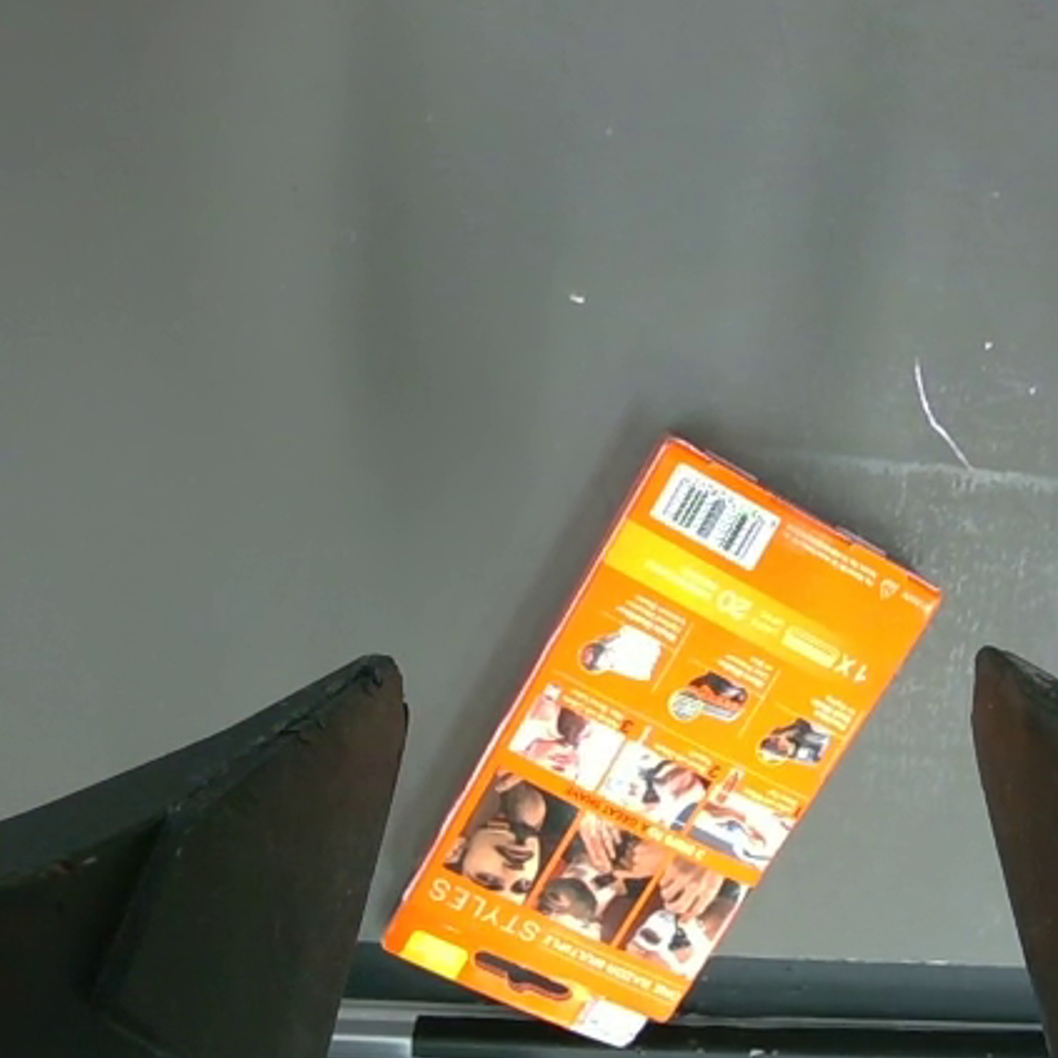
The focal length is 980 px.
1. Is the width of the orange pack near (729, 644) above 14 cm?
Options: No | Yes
No
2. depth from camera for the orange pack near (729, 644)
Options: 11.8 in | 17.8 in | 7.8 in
11.8 in
